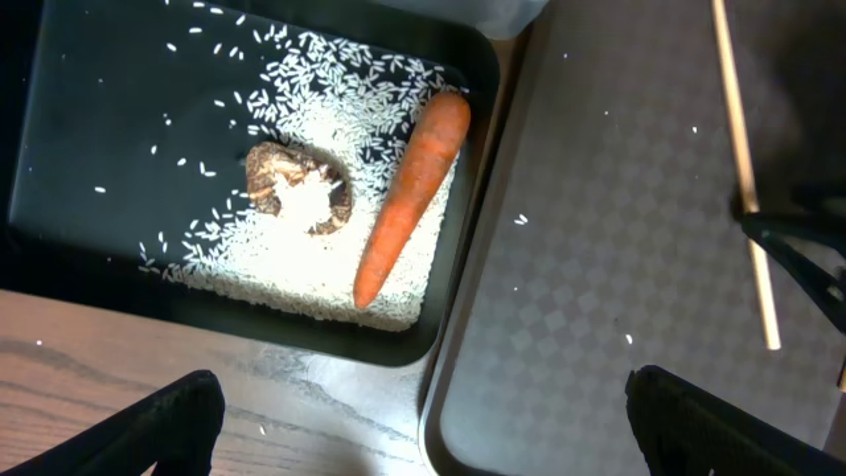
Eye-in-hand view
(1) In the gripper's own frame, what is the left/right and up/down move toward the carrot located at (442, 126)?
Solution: To line the gripper up with the carrot located at (442, 126) in its own frame, it should move 0.9 cm right and 2.5 cm up.
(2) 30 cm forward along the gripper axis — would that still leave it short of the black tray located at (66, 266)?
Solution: no
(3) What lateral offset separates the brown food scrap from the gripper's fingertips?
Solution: 8.3 cm left, approximately.
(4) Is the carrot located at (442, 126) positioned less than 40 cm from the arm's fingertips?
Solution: yes
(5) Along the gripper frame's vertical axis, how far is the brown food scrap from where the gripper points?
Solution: Go 0.7 cm up.
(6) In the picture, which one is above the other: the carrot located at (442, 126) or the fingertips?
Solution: In the picture, the carrot located at (442, 126) is above the fingertips.
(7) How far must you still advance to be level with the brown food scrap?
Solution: Around 15.8 cm forward.
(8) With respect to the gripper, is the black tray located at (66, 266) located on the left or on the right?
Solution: Left!
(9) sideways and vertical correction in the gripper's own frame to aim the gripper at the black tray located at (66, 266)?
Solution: It's 21.4 cm left and 5.4 cm down in the gripper's frame.
